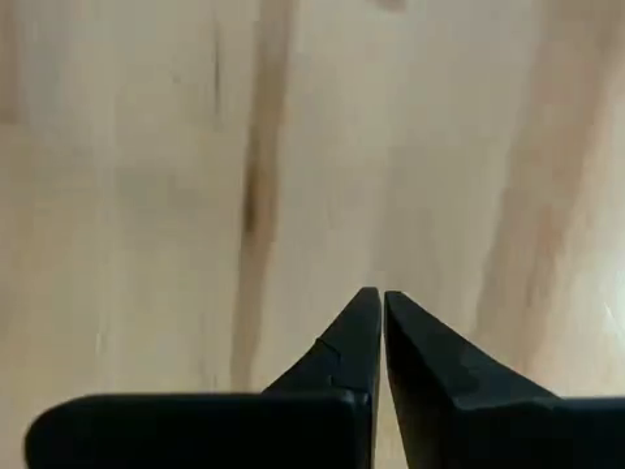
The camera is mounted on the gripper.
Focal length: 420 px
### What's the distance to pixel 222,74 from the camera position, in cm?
13.0 cm

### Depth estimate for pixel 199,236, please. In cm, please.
14.4 cm

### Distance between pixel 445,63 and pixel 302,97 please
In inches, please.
1.9 in

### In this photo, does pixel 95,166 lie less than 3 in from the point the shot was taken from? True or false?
false

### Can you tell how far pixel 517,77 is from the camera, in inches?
5.4 in

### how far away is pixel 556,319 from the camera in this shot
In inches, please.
6.6 in

